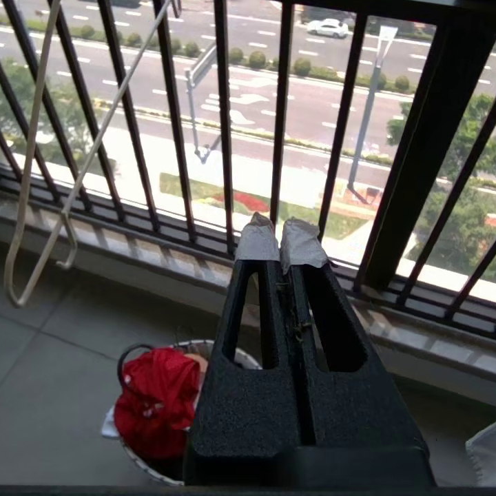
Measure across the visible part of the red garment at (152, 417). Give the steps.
Physical size ≈ 24.2 cm
Endpoints: (144, 457), (167, 348)
Size in pixels = √((167 − 144)² + (457 − 348)²) = 111 px
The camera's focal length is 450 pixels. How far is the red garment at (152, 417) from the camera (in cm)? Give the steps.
Distance from the camera = focal length × physical size ÷ size in pixels = 450 × 24.2 ÷ 111 = 98.1 cm
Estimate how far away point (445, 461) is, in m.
1.25
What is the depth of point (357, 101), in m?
0.85
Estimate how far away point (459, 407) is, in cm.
132.6
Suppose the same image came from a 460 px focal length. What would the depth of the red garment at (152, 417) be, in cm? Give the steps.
Distance from the camera = focal length × physical size ÷ size in pixels = 460 × 24.2 ÷ 111 = 100.3 cm
